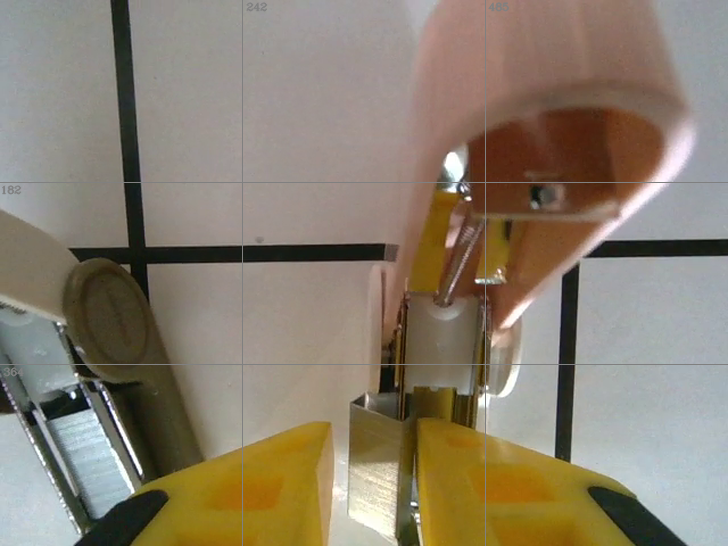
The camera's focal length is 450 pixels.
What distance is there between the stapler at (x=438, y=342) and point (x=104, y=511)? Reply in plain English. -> Best guess: 3.1 in.
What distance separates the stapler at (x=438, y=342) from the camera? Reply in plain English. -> Close to 3.3 in.
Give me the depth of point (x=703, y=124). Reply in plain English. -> I'd say 3.9 in.
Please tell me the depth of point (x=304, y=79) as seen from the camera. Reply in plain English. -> About 3.9 in.
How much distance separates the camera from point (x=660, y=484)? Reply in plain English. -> About 4.3 in.
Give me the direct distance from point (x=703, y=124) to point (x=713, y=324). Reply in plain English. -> I get 1.8 in.
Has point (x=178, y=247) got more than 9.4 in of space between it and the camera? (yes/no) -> No
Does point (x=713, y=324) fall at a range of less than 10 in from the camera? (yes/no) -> Yes
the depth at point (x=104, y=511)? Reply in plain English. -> It's about 3.7 in away.
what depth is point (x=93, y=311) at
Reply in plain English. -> Somewhere near 3.3 in.
